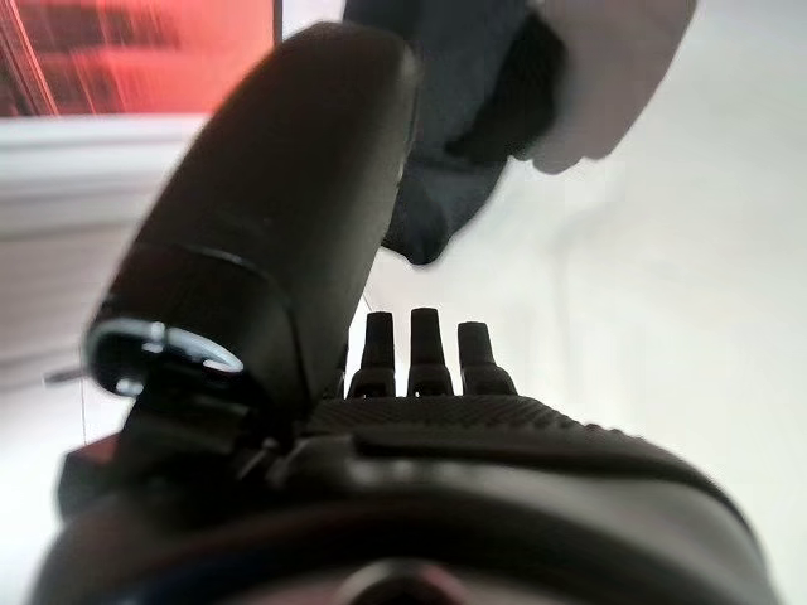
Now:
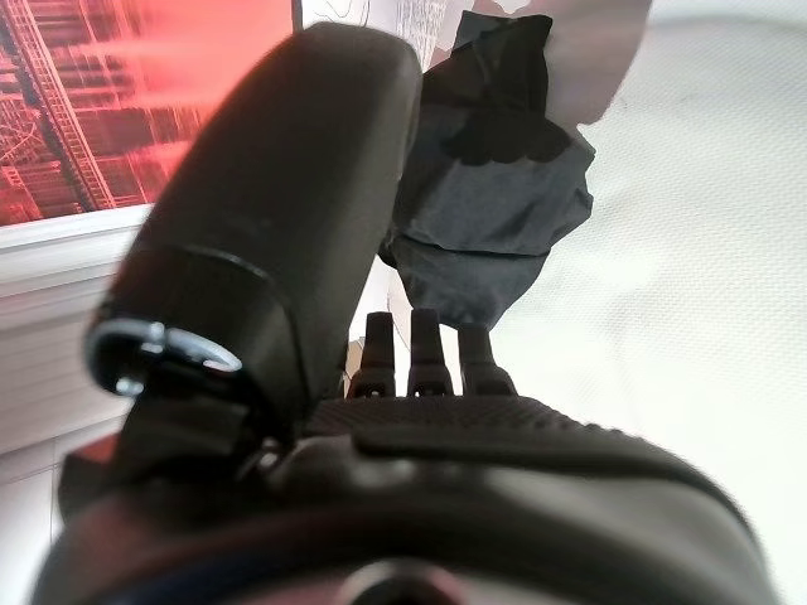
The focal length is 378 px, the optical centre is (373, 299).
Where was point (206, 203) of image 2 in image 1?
on the gripper
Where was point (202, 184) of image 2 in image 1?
on the gripper
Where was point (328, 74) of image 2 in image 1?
on the gripper
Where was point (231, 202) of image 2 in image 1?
on the gripper
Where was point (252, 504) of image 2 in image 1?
on the gripper
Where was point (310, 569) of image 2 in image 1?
on the gripper
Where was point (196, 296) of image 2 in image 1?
on the gripper
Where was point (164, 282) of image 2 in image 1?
on the gripper
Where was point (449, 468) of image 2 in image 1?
on the gripper
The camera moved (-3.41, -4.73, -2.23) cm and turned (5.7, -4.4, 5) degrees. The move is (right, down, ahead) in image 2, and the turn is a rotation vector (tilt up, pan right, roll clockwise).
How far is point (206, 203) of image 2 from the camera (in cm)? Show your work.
In image 1: it moves with the camera, so can't triangulate
Estimated depth ≈ 5.8 cm
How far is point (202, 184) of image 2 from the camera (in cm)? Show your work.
In image 1: it moves with the camera, so can't triangulate
Estimated depth ≈ 5.9 cm
